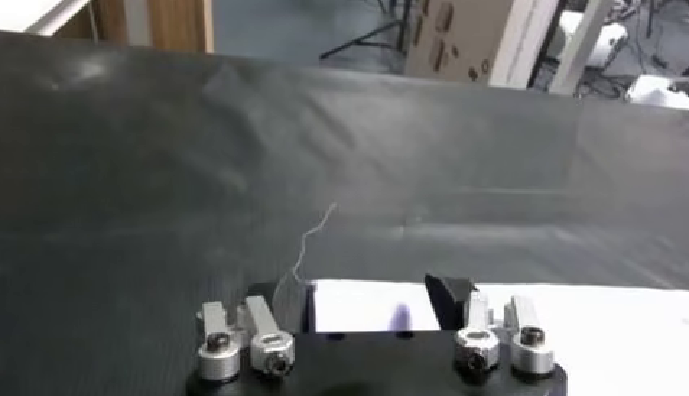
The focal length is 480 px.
The surface at (669, 152) appears at a camera distance of 409mm.
The surface at (241, 28) appears at a camera distance of 2466mm.
The surface at (220, 41) appears at a camera distance of 2306mm.
The surface at (525, 282) appears at a camera distance of 269mm.
The surface at (296, 153) appears at a camera distance of 327mm.
The surface at (519, 218) appears at a camera distance of 310mm.
The distance between the lens and the surface at (188, 260) is 245mm.
